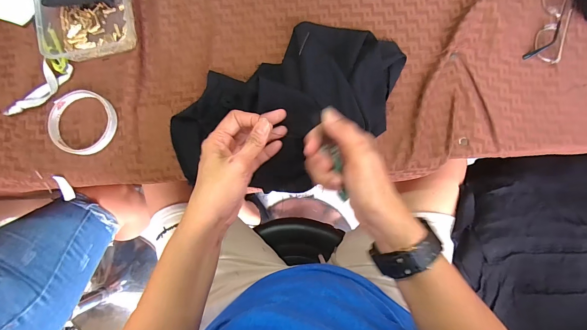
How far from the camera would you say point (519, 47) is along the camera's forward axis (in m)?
0.404

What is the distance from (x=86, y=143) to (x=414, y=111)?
1.462 feet

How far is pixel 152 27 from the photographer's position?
418 millimetres

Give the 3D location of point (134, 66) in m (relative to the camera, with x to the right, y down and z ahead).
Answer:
(-0.220, -0.136, 0.401)

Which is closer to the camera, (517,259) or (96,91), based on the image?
(96,91)

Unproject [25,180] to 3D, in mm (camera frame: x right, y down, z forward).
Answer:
(-351, 20, 379)

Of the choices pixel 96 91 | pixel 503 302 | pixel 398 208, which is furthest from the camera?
pixel 503 302

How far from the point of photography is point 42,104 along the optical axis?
0.389 m

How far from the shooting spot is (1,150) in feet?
1.263

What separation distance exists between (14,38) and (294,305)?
0.526 metres

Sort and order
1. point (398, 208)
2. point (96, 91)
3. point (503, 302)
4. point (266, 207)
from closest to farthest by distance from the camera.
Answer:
point (398, 208) → point (96, 91) → point (503, 302) → point (266, 207)

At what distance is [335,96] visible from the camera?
371 millimetres

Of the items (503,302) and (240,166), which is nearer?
(240,166)

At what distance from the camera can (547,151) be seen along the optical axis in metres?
0.392

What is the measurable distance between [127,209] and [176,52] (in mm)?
429

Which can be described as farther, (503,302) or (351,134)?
(503,302)

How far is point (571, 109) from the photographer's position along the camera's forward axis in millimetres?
395

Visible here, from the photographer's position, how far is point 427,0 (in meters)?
0.416

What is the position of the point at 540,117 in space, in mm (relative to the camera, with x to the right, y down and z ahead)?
(339, -65, 397)

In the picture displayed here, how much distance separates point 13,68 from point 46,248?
31.8 cm

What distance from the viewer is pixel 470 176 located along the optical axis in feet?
1.688

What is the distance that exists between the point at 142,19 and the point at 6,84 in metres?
0.204

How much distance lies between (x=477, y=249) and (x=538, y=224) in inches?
3.94
